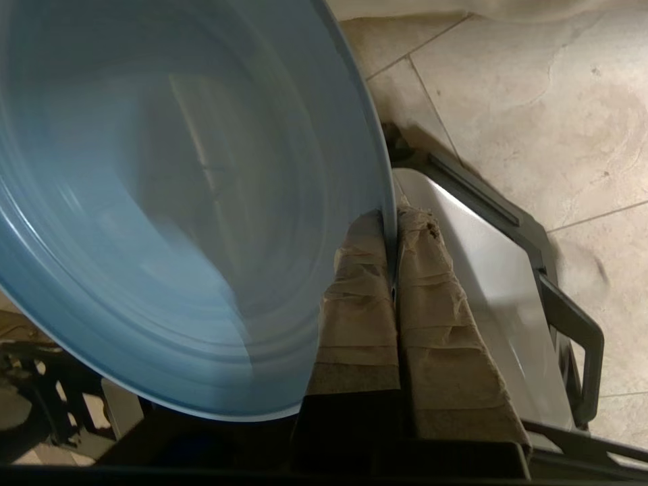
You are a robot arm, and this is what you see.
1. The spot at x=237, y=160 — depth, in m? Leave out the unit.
0.172
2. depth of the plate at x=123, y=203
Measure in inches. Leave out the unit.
7.9
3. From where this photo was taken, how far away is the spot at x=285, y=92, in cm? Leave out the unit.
14.1
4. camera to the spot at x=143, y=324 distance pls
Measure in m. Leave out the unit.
0.205
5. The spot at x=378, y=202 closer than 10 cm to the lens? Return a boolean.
False
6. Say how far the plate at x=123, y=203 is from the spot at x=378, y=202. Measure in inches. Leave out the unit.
5.0
